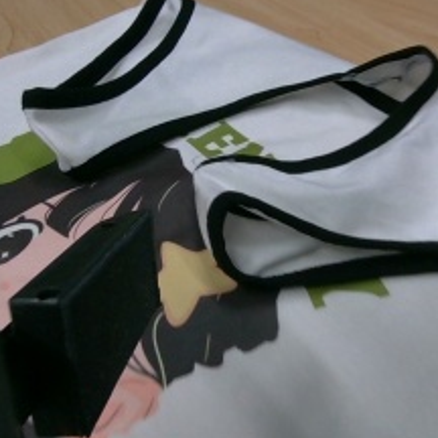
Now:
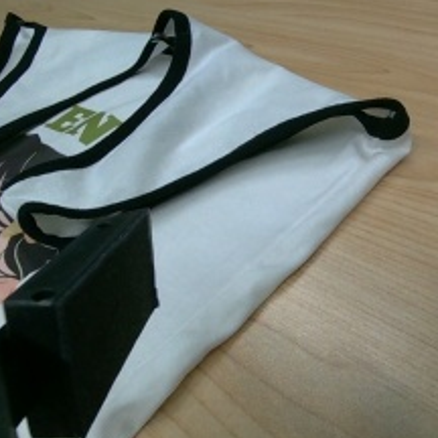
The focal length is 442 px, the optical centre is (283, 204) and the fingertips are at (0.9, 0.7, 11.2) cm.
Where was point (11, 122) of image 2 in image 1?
[155, 126]
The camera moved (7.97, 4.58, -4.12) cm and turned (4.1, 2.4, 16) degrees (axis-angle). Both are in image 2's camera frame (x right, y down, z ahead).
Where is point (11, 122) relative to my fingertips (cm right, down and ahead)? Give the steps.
In image 1: (155, 126)
Lens distortion: small
Without the rotation = (155, 126) rotated by (-4.1, -2.4, -16) degrees = (124, 198)
Disparity in x = 124 - 11 = 113 px
Pixels from centre = 124 - 283 = -159 px
Depth = (focal length * move right - pixels from centre * move ahead) / disparity = (442 * 7.97 - (-159) * (-4.12)) / 113 = (3522.74 - 655.08) / 113 = 2867.66 / 113 = 25.4 cm
Right of the camera = (x - centre x) * depth / focal length = (11 - 283) * 25.4 / 442 = -15.6 cm
Down from the camera = (y - centre y) * depth / focal length = (122 - 204) * 25.4 / 442 = -4.7 cm
From the fingertips = (right, down, depth) - fingertips = (-15.6, -4.7, 25.4) - (0.9, 0.7, 11.2) = (-16.5, -5.4, 14.2) cm
Between the fingers? no
